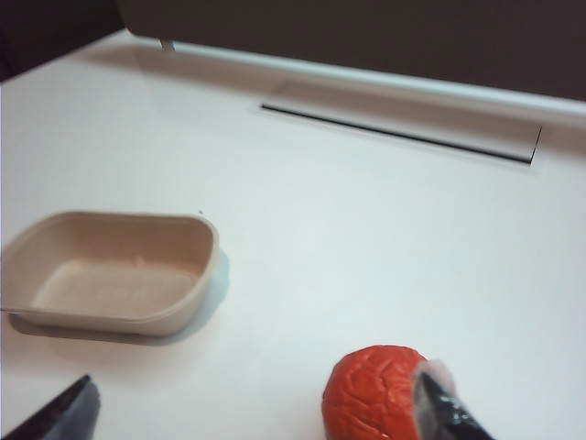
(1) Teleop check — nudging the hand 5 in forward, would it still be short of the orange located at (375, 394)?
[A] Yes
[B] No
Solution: B
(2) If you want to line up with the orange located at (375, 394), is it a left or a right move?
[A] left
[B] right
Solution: B
